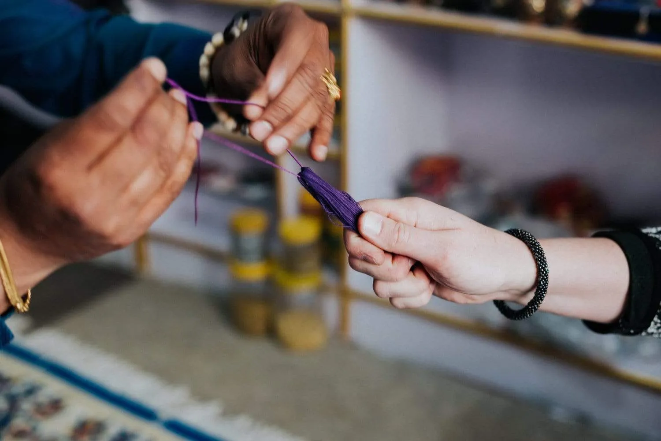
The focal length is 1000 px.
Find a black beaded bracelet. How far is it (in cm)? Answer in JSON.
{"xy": [539, 278], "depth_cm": 73.2}
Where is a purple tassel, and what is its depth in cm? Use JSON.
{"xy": [305, 177], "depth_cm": 69.1}
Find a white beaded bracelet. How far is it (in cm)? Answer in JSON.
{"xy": [206, 65], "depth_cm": 78.6}
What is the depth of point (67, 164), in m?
0.607
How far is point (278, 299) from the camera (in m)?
1.174
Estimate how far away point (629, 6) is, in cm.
91.2
